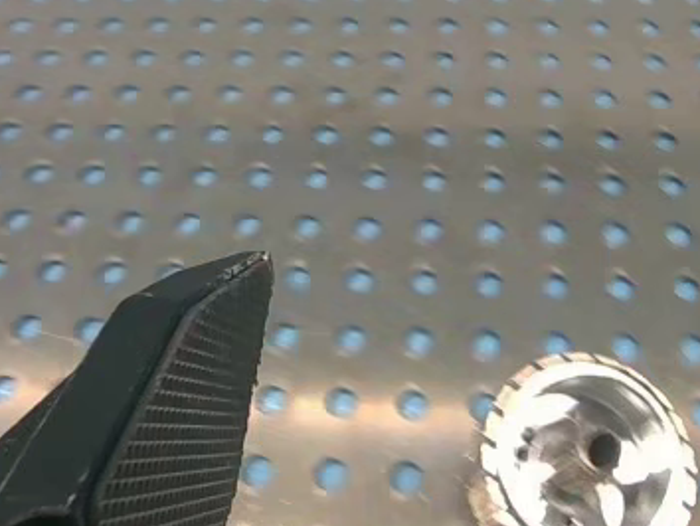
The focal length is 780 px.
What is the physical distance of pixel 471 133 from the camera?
22.9 centimetres

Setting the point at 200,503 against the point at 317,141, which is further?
the point at 317,141

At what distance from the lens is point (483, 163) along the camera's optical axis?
22.2 centimetres

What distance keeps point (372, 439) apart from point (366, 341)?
0.026m

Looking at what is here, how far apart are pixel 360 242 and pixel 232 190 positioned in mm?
42

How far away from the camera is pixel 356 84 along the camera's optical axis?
24.5 cm

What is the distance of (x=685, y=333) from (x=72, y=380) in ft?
0.507

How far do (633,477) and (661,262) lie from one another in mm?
59

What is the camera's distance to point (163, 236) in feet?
0.735

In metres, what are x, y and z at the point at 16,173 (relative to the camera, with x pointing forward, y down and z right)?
(0.244, -0.028, -0.099)

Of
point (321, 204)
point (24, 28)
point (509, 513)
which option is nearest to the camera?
point (509, 513)

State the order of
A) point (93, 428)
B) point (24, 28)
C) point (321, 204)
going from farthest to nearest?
point (24, 28) > point (321, 204) > point (93, 428)

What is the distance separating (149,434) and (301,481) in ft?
0.384

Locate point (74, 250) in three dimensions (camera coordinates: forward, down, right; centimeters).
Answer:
(22.5, -0.4, -7.5)

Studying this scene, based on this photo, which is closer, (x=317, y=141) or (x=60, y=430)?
(x=60, y=430)

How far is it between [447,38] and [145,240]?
0.114m

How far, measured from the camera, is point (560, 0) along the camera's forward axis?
0.255 meters

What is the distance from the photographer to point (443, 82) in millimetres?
241

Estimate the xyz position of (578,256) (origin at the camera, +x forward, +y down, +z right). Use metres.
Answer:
(0.202, -0.002, 0.060)

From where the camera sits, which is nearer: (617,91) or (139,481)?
(139,481)

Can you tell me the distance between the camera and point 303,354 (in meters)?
0.199

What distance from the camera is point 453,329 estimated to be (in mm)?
196

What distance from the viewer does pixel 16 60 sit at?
273 mm
